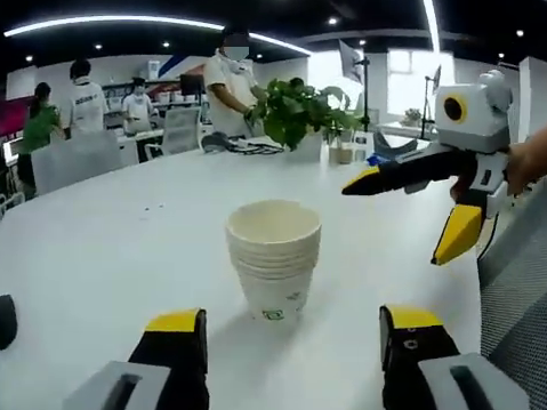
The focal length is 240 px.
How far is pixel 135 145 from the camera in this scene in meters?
2.398

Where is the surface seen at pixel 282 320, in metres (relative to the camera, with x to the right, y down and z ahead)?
(0.008, 0.118, 0.228)

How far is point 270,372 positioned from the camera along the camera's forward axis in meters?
0.170

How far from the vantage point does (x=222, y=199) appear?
544 mm

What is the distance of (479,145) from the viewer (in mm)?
157

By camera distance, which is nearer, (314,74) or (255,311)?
(255,311)

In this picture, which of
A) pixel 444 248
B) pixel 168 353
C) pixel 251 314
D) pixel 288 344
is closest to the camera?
pixel 168 353

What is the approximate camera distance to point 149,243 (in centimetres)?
36.5

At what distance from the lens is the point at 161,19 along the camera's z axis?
261.3cm

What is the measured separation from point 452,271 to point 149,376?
14.06 inches

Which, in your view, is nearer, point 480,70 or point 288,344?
point 288,344

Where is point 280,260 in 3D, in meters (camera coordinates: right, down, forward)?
(0.004, 0.039, 0.166)

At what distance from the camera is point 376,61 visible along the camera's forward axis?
4504 mm

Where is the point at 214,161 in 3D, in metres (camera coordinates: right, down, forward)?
(-0.236, -0.169, 0.925)

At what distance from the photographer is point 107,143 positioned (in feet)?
2.719

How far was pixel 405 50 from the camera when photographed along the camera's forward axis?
4060 mm

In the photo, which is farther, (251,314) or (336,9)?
(336,9)

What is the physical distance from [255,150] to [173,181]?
0.485m

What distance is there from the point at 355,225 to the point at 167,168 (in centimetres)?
73.2

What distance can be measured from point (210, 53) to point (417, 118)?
16.567ft

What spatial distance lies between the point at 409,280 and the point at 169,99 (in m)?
5.653

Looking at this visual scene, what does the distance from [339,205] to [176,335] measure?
1.496ft

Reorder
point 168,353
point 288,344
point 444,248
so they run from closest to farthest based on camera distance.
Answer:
1. point 168,353
2. point 444,248
3. point 288,344
